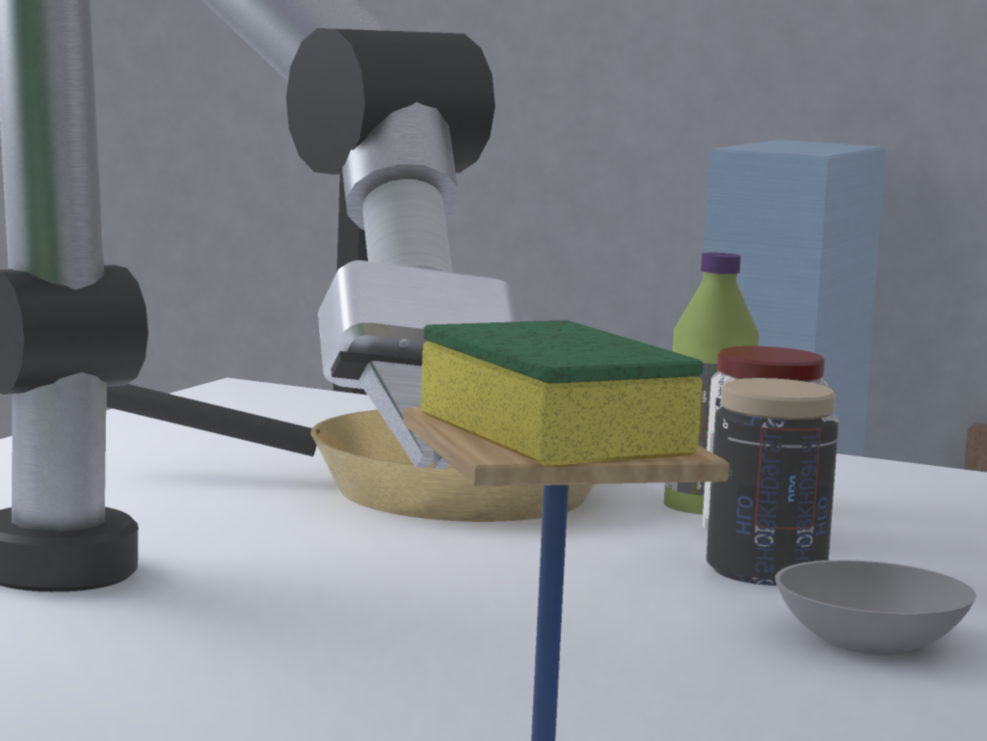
Of the pair the sponge at x=562, y=391 and the jar at x=772, y=478, the one farther out is the jar.
The estimated depth of the bowl at x=877, y=595 from the camera is 1.33 metres.
The estimated depth of the spot at x=848, y=605 from the camera is 1.33 metres.
Of the spot at x=423, y=293 and the spot at x=83, y=414, the one in front from the camera's view is the spot at x=423, y=293.
